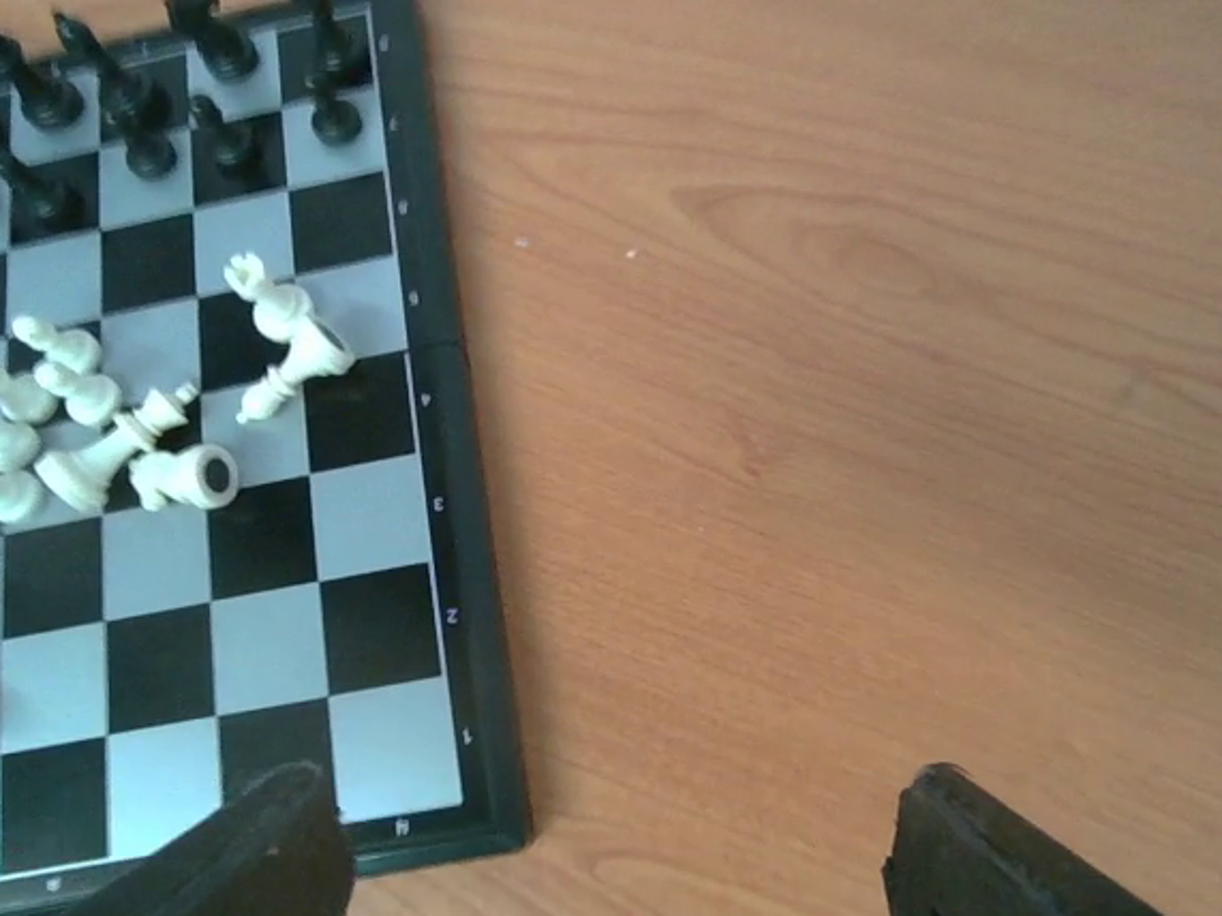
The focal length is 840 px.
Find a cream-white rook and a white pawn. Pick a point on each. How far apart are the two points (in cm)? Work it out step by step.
Cream-white rook: at (80, 476), depth: about 23.1 cm
White pawn: at (9, 497), depth: about 24.2 cm
Difference across the image: about 2.8 cm
Depth difference = 24.2 - 23.1 = 1.1 cm
Distance = sqrt(difference across the image^2 + depth difference^2) = sqrt(2.8^2 + 1.1^2) = 3.0 cm
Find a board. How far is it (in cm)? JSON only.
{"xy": [127, 662], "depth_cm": 23.2}
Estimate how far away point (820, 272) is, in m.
0.26
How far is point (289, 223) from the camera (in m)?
0.26
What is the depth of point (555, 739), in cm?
23.2
